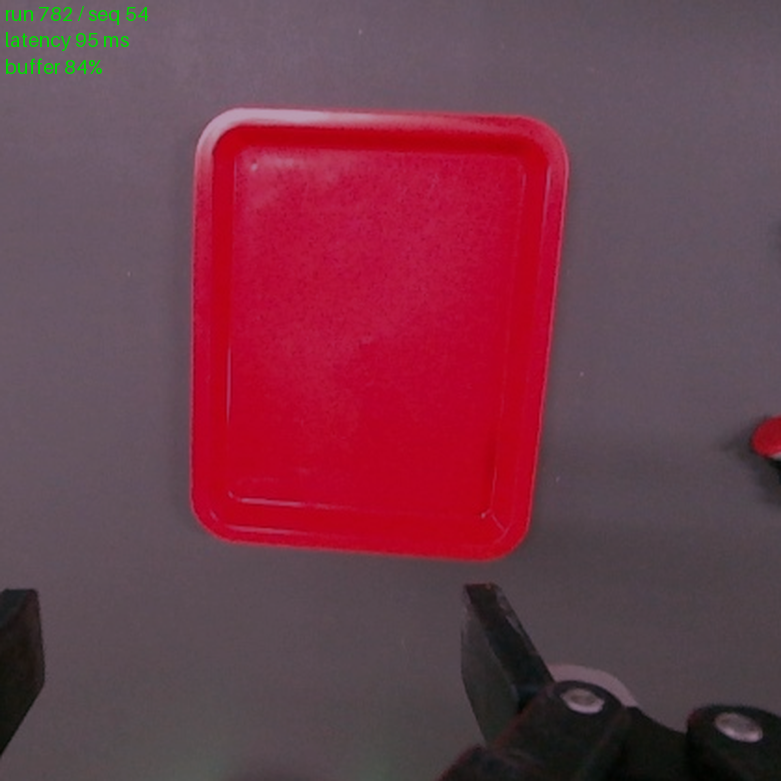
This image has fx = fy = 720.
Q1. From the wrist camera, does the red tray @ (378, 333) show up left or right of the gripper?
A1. right

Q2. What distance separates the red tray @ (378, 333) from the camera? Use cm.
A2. roughly 55.9 cm

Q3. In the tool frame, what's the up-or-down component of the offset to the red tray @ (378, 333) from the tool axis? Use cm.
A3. 4.9 cm up

